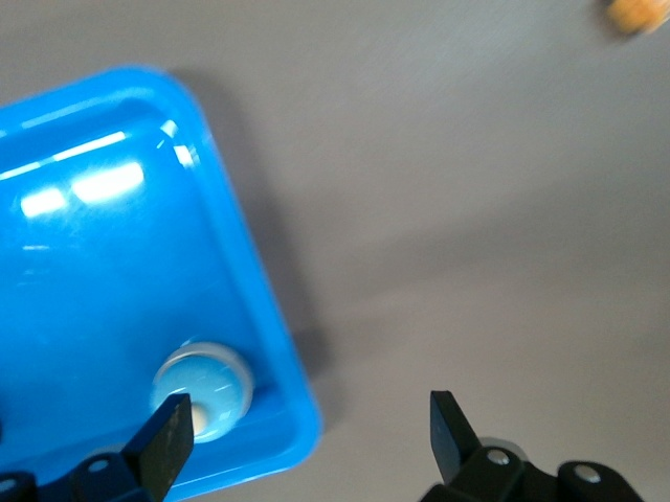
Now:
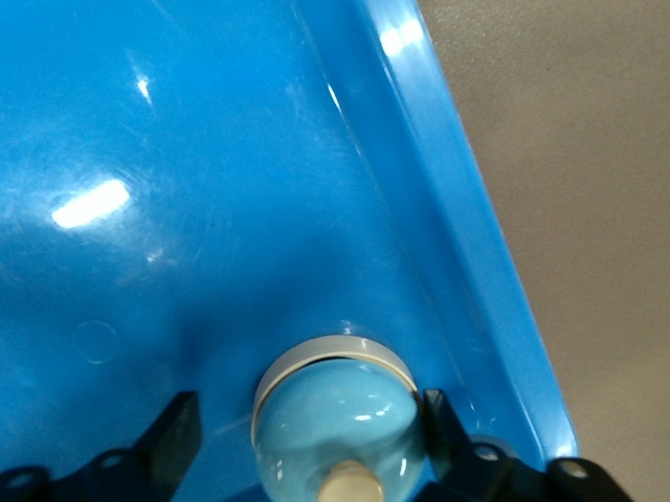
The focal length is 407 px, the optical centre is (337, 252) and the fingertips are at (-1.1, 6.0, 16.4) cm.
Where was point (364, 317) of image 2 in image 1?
[214, 332]
